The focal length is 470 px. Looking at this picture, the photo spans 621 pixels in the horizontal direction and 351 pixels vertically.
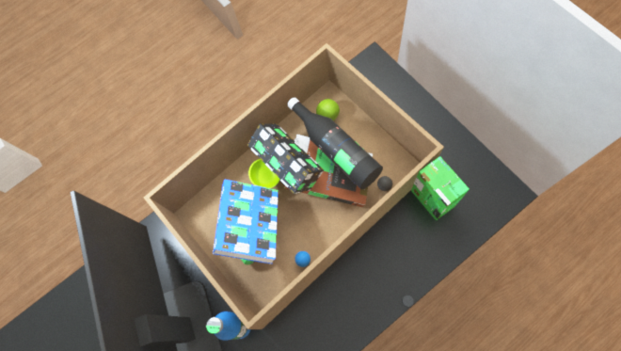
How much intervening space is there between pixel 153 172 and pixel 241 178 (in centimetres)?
87.3

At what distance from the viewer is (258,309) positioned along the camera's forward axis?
1.191 m

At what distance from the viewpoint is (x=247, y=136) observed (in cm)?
126.5

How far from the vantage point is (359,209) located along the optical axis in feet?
4.088

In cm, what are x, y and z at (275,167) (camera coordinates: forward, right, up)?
(115.8, -8.7, 1.9)

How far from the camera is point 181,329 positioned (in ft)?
3.597

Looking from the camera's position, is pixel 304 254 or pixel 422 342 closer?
pixel 304 254

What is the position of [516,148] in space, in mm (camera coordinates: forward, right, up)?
(1420, 610, 81)

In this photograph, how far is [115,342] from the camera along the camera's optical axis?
0.831 m

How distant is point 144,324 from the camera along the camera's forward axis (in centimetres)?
93.0

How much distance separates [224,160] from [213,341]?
45.9 centimetres

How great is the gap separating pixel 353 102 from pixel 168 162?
3.351ft

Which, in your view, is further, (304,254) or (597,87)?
(304,254)

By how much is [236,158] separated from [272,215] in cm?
25.8

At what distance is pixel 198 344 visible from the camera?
117.0 centimetres

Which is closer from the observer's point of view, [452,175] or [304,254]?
[452,175]

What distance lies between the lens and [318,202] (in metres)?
1.261
